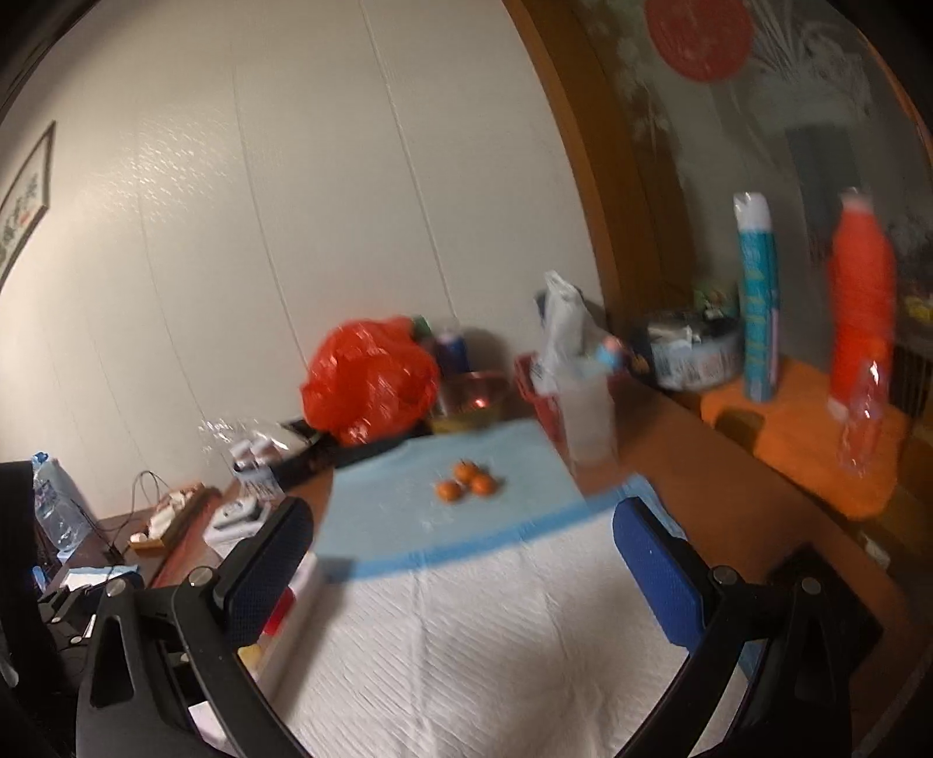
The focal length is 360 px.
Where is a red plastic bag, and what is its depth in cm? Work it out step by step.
Position in the image: (371, 382)
Edge pixels: (362, 321), (377, 439)
Span in the image = √((377 - 362)² + (439 - 321)²) = 119 px
True span ≈ 22.2 cm
Distance = focal length · true span / span in the image = 360 · 22.2 / 119 = 67.2 cm
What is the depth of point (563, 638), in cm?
26.6
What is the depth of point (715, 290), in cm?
67.4
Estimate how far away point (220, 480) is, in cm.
93.0
